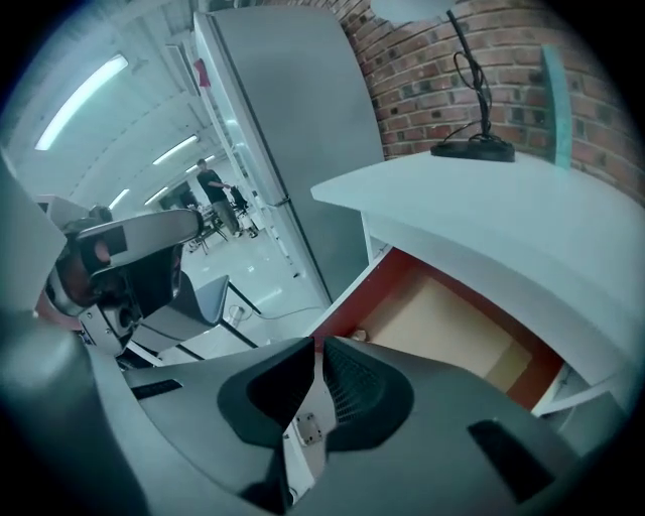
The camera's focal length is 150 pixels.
From where the picture was taken, the spot at pixel (283, 281) is about 131.4 cm away.
Looking through the camera, the spot at pixel (213, 191) is about 252.4 cm away.
The photo places the spot at pixel (259, 166) at a depth of 40.6 cm.
For the spot at pixel (409, 167) versus the spot at pixel (367, 206), closer to the camera is the spot at pixel (367, 206).
The depth of the spot at pixel (258, 251) minus the depth of the spot at pixel (191, 215) comes out to 192.4 cm.
Taking depth into account, the spot at pixel (213, 191) and the spot at pixel (283, 281) are 268.4 cm apart.
Taking depth into account, the spot at pixel (191, 215) and the spot at pixel (409, 167) are 23.7 cm apart.
